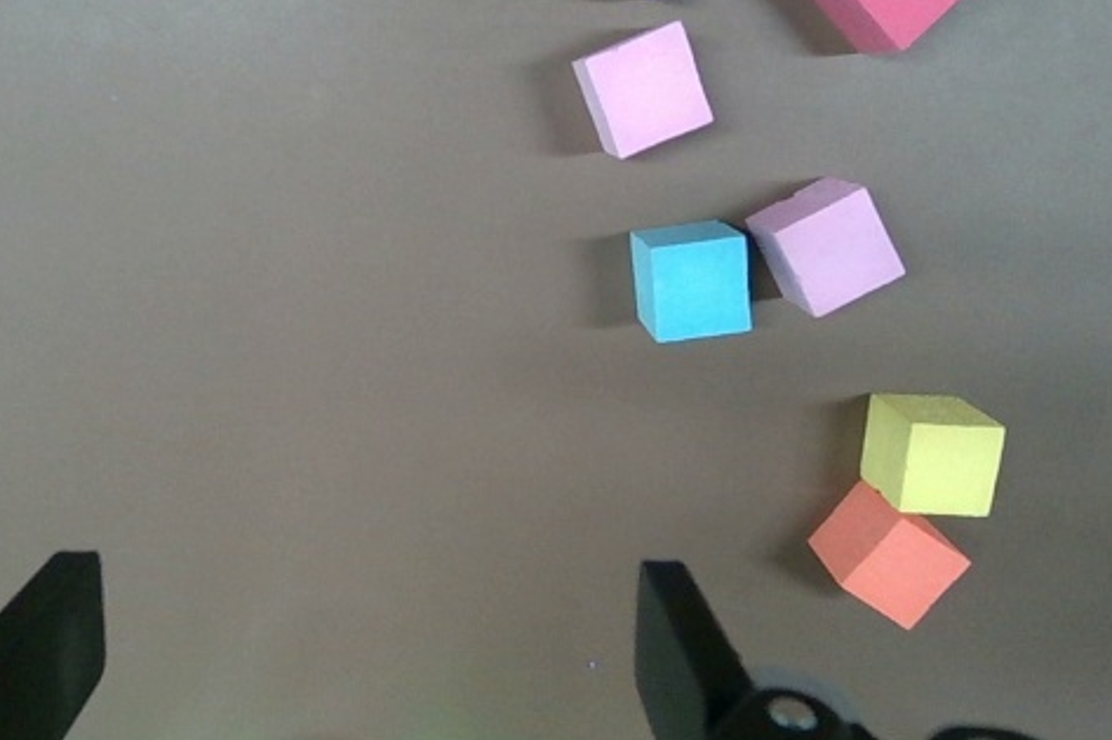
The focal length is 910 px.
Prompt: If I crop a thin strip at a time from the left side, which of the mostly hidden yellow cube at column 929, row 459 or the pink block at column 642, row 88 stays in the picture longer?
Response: The mostly hidden yellow cube

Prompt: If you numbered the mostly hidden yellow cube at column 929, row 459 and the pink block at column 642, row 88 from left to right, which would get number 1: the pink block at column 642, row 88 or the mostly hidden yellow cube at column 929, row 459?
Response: The pink block

